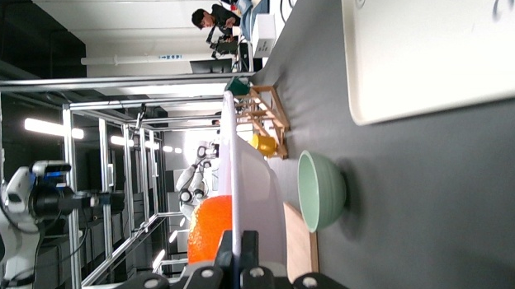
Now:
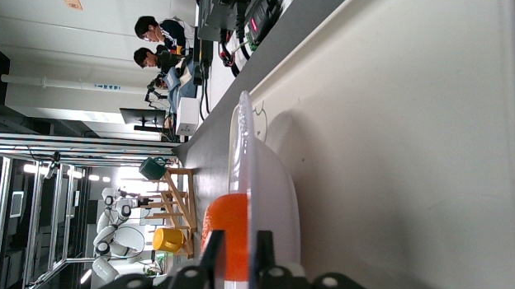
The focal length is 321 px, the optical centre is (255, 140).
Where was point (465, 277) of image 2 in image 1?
out of view
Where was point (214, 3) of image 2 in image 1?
out of view
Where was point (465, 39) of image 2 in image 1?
out of view
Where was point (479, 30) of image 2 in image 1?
out of view
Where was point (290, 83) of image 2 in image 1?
out of view
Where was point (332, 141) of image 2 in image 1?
out of view
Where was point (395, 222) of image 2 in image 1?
out of view
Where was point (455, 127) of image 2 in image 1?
out of view
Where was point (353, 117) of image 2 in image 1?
out of view
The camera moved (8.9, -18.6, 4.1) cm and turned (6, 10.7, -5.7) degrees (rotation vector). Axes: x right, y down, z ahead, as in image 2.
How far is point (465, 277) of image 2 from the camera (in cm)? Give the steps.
Same point in image 1: out of view, so can't triangulate
Depth by eye ≈ 10.8 cm
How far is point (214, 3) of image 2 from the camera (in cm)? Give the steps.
Same point in image 1: out of view, so can't triangulate
Depth by eye ≈ 44.6 cm
